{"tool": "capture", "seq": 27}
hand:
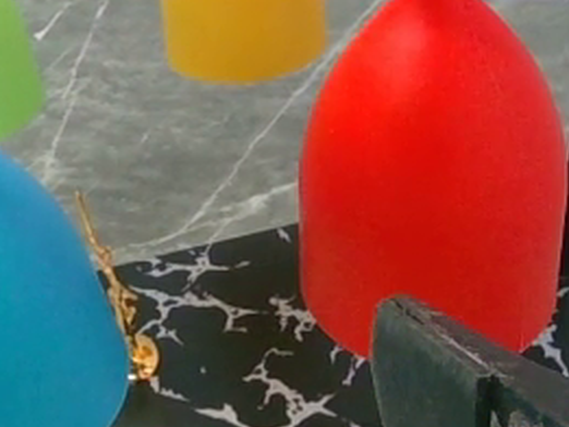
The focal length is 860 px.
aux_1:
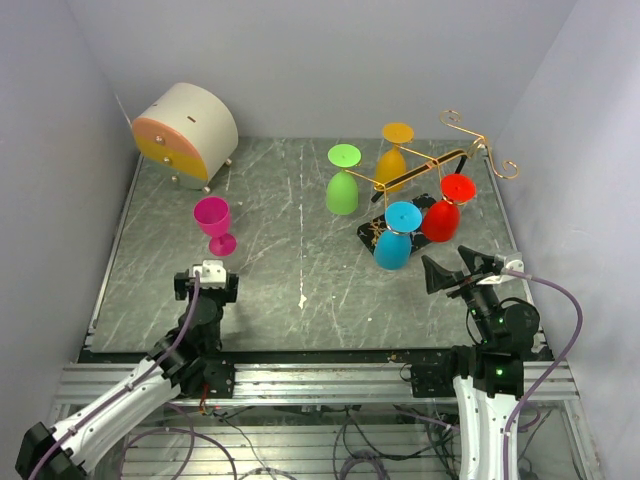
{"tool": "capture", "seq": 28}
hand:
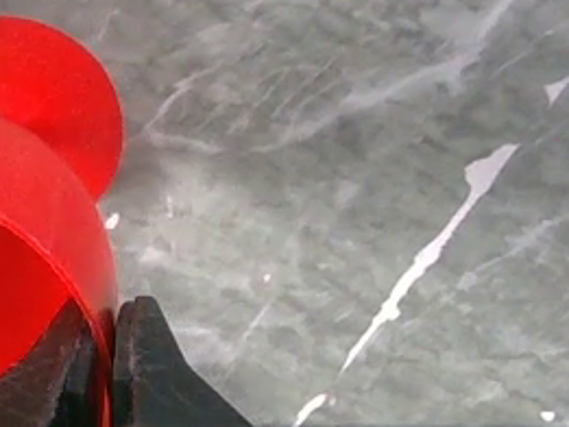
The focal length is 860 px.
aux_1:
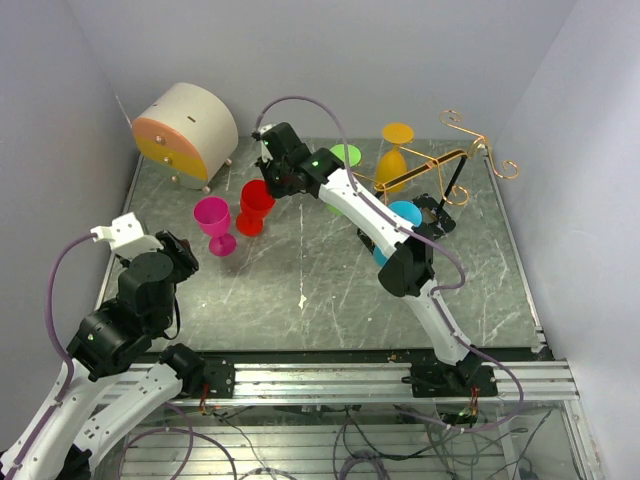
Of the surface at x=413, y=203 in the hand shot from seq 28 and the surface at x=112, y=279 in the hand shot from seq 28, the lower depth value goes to the surface at x=112, y=279 in the hand shot from seq 28.
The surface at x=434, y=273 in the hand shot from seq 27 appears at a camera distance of 25 cm.
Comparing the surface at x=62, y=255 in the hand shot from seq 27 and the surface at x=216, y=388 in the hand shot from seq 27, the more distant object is the surface at x=216, y=388 in the hand shot from seq 27.
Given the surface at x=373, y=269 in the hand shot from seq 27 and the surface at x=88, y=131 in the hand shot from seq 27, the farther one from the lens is the surface at x=88, y=131 in the hand shot from seq 27.
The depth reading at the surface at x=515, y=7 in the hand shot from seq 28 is 32 cm.
